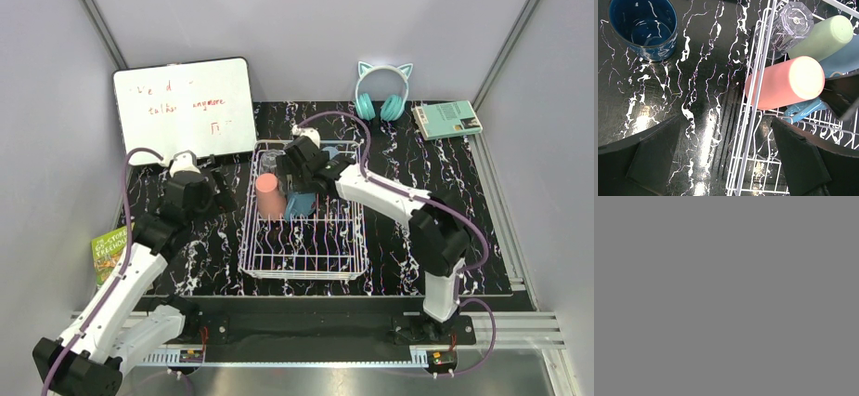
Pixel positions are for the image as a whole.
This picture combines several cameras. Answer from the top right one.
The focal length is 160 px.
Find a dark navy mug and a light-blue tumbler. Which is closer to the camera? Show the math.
Dark navy mug: at (644, 26), depth ≈ 28.7 cm
Light-blue tumbler: at (844, 61), depth ≈ 33.2 cm
Comparison: 28.7 < 33.2
Answer: dark navy mug
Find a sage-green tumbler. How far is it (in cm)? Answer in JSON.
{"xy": [822, 36], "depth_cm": 28.3}
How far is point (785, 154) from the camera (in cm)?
11.8
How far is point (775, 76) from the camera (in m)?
0.241
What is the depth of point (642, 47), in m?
0.216
